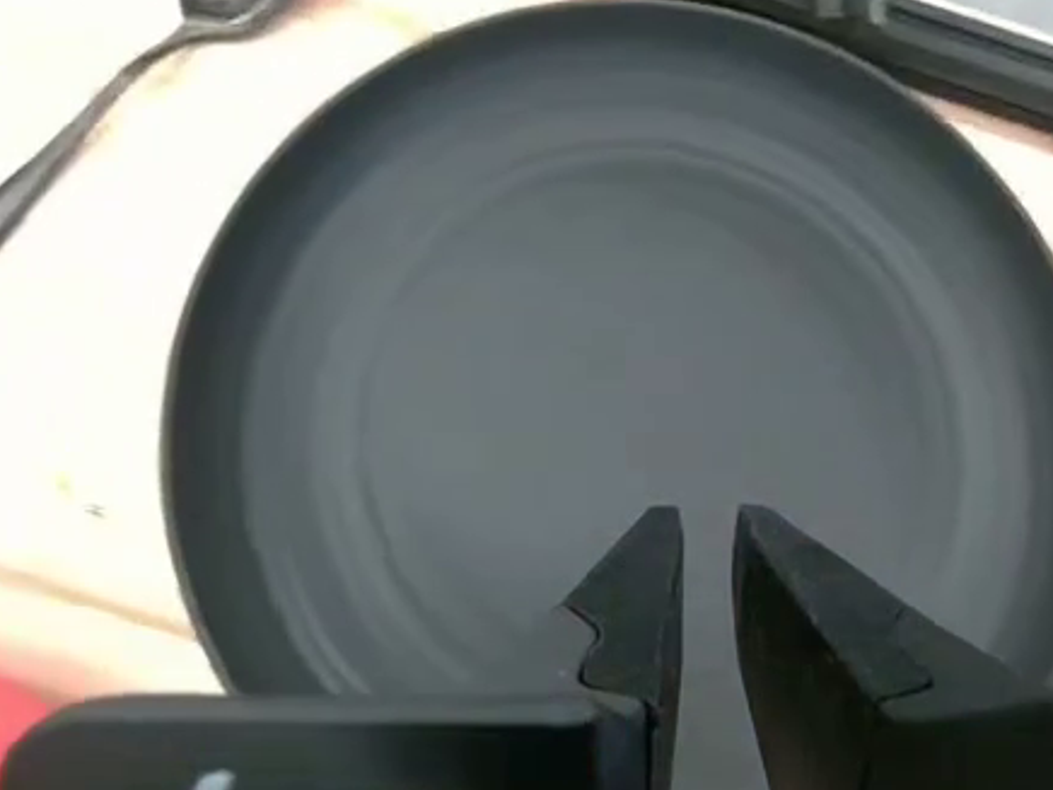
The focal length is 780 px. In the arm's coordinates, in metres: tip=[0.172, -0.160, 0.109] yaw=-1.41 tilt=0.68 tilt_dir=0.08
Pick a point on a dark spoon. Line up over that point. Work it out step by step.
Dark spoon: pixel (68, 136)
Going straight down, the gripper lands at: (644, 607)
Offset right in the image ≈ -0.188 m
Offset up in the image ≈ 0.144 m
Image right, in the arm's axes = (cos(yaw), sin(yaw)) = (cos(-1.41), sin(-1.41)) = (0.160, -0.987)
Image up, in the arm's axes = (-sin(yaw), cos(yaw)) = (0.987, 0.160)
Move = offset right × image right + offset up × image up = -0.188 × (0.160, -0.987) + 0.144 × (0.987, 0.160) = (0.112, 0.209) m
Target = tip + move = (0.172, -0.160) + (0.112, 0.209) = (0.284, 0.049) m
Length of the move = √(0.112² + 0.209²) = 0.237 m
Already lined up (within 0.02 m)? 0.237 ≥ 0.02, so no
